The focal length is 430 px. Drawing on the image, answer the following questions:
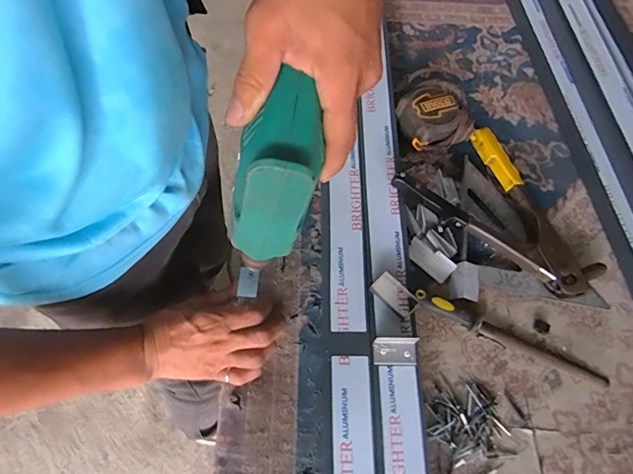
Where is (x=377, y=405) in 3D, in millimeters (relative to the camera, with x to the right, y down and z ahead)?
(61, 170, 434)

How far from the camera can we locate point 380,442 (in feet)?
1.378

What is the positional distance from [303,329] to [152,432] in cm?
85.4

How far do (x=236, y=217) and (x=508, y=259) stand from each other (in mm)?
352

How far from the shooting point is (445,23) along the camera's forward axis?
0.693m

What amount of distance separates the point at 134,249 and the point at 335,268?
216mm

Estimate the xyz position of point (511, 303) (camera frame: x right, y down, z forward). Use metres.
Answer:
(0.231, 0.079, 0.508)

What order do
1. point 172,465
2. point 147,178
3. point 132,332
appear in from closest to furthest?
point 147,178 < point 132,332 < point 172,465

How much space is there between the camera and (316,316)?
492 millimetres

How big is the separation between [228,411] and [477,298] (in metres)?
0.306

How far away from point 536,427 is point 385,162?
344 mm

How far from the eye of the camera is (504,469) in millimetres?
436

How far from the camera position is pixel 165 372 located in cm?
45.1

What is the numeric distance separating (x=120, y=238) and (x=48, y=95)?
0.656ft

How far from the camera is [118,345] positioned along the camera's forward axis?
1.356 feet

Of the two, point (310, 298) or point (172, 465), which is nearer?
point (310, 298)

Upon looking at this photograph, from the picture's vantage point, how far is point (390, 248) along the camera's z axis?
1.650 feet

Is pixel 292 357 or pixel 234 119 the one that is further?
pixel 292 357

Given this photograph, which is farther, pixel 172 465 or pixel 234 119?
pixel 172 465

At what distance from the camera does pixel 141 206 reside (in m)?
0.387

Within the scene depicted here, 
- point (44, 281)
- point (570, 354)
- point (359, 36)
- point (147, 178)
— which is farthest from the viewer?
point (570, 354)

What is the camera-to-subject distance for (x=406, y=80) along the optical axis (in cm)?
64.2

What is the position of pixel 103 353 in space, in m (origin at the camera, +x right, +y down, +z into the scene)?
(-0.199, 0.109, 0.402)
